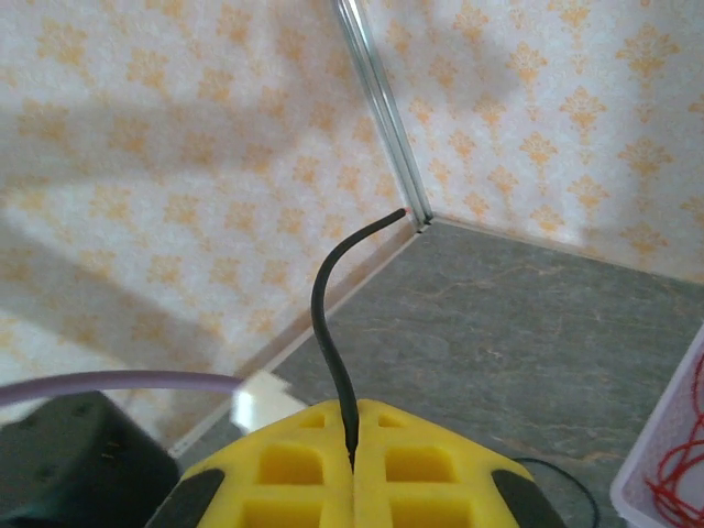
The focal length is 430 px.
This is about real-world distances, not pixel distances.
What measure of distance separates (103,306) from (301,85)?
0.46 metres

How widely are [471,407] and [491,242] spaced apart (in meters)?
0.32

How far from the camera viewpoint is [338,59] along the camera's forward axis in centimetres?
73.2

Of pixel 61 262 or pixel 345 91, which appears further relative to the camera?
pixel 345 91

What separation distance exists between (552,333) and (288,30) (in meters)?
0.59

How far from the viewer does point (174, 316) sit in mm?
685

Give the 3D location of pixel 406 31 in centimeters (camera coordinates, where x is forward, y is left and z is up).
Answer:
(66.6, -7.8, 35.7)

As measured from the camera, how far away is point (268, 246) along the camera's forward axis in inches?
29.61

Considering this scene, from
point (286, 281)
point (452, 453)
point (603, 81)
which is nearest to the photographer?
point (452, 453)

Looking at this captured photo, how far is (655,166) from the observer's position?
51.1cm

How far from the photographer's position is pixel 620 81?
0.48 metres

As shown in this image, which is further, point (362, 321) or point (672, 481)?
point (362, 321)

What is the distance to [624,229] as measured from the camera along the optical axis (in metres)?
0.59

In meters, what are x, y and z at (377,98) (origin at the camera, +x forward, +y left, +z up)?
(0.777, -0.039, 0.293)

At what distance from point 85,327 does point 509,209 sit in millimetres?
690

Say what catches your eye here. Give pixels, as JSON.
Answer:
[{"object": "black cable", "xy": [318, 298]}]

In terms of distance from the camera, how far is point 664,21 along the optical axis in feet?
1.37

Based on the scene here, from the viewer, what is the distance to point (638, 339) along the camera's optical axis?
51.0 cm
